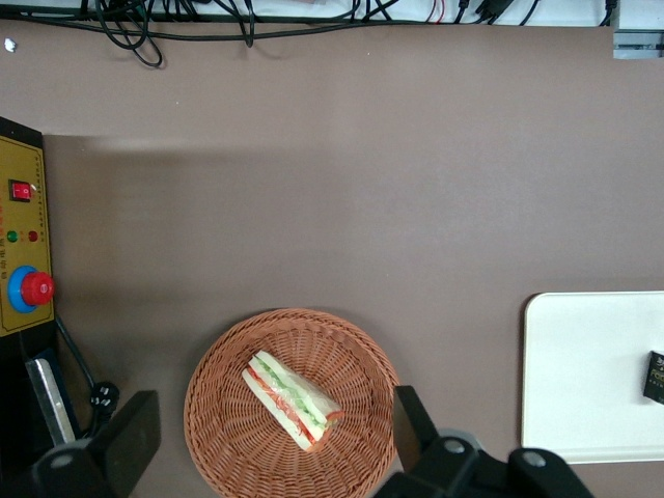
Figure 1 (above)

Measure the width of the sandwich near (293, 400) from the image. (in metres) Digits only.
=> 0.059
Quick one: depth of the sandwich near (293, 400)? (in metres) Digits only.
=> 0.491
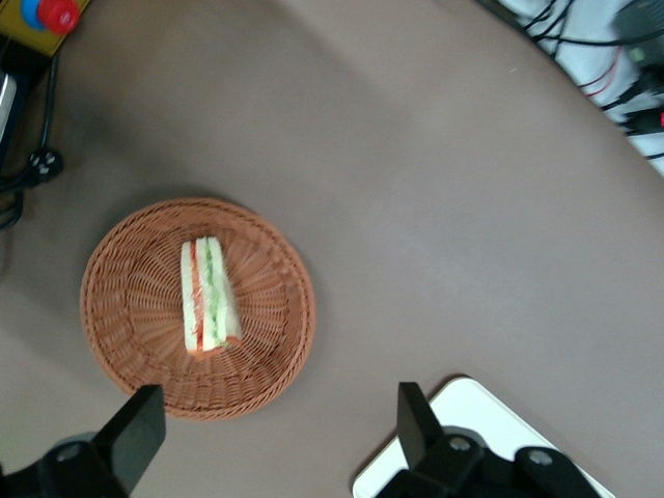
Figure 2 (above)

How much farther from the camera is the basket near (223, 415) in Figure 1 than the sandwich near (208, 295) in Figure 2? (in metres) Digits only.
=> 0.107
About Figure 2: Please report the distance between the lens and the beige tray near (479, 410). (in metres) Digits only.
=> 0.606
